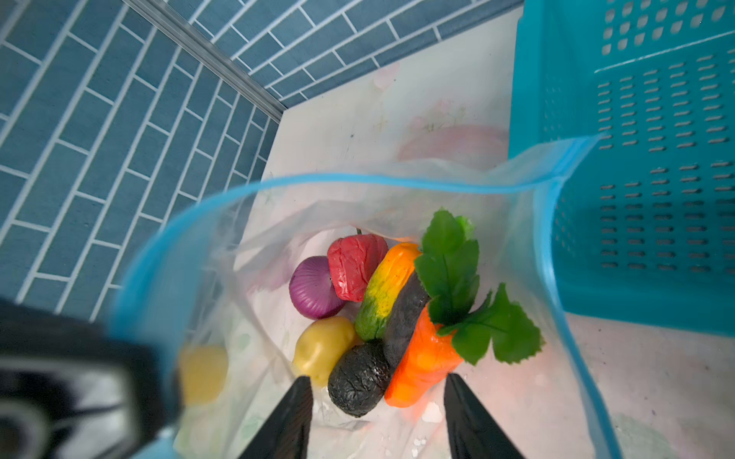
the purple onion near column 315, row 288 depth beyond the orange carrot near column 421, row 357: 0.150 m
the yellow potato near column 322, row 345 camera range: 0.277 m
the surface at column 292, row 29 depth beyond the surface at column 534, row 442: 0.266 m
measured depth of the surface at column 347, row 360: 0.263 m
